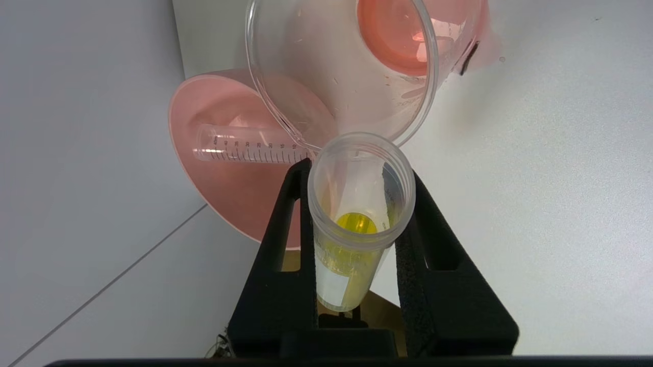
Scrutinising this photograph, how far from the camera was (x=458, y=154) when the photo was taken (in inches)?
9.17

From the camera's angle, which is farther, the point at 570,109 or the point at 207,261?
the point at 207,261

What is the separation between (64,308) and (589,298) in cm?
46.3

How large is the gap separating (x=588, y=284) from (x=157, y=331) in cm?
52.0

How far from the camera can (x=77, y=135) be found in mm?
263

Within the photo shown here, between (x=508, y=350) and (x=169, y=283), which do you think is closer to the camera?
(x=508, y=350)

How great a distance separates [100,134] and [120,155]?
3.0cm

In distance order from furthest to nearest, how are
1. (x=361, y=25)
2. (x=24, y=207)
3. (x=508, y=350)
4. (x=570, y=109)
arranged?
(x=24, y=207)
(x=361, y=25)
(x=570, y=109)
(x=508, y=350)

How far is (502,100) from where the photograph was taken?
199 millimetres

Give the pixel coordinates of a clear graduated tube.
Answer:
(250, 151)

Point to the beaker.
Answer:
(336, 71)

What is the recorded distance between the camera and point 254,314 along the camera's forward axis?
0.069m

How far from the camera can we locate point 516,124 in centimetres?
20.2

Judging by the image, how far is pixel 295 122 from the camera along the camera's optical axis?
164 mm

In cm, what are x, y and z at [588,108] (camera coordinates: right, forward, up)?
(14.6, 17.9, 4.0)

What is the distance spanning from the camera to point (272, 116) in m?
0.283

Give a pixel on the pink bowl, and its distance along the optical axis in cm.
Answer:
[224,203], 30.1 cm

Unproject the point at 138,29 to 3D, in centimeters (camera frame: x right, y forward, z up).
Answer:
(-15.2, 26.9, 12.5)

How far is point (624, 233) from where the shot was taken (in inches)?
8.13

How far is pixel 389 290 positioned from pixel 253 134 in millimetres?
235
